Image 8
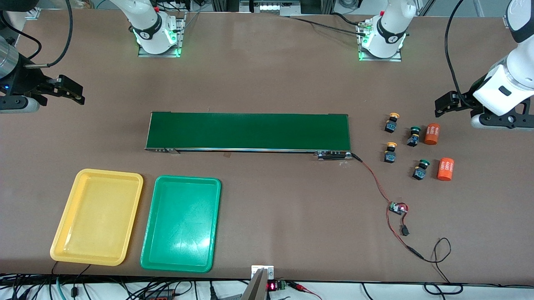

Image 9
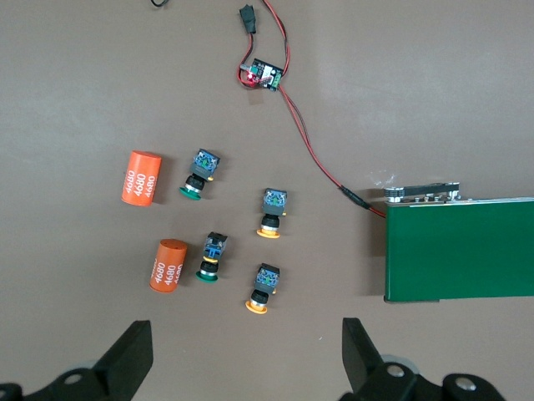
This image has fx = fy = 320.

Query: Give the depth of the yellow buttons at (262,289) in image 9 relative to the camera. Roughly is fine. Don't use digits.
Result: five hundred forty millimetres
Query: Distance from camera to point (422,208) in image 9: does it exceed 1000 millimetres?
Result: no
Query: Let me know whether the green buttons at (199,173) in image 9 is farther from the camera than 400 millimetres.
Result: yes
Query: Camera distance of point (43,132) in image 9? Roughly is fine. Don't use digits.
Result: five hundred twenty-nine millimetres
